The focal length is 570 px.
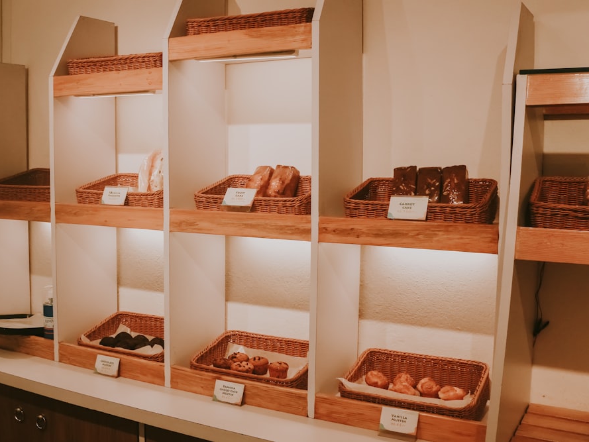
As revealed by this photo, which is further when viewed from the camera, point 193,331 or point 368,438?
point 193,331

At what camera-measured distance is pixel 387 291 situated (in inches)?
86.8

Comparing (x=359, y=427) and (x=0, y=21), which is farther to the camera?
(x=0, y=21)

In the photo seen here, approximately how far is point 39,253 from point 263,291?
1436mm

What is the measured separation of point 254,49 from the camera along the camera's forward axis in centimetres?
196

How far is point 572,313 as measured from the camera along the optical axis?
1913mm

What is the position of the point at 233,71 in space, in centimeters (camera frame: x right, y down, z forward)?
(-26, -65, 248)

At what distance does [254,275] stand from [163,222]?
0.49 metres

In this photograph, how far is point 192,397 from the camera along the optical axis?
2.14 meters

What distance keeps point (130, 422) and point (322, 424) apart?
75 cm

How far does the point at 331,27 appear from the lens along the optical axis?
1925mm

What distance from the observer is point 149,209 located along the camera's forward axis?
7.43 ft

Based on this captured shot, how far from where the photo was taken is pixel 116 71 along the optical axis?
2.36 metres

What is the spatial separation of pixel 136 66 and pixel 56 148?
56cm

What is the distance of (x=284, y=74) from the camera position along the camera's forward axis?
238 centimetres

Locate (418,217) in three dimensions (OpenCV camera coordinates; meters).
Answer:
(0.38, -0.01, 1.75)

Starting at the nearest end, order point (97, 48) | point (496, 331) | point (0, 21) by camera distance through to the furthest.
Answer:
point (496, 331)
point (97, 48)
point (0, 21)

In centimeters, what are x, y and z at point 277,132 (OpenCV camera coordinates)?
(-7, -37, 242)

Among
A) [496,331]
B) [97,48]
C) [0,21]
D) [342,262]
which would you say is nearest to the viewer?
[496,331]

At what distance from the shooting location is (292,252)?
7.95 ft

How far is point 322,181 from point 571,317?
954 millimetres

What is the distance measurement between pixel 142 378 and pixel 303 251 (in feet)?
2.71

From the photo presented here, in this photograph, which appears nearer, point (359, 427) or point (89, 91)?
point (359, 427)
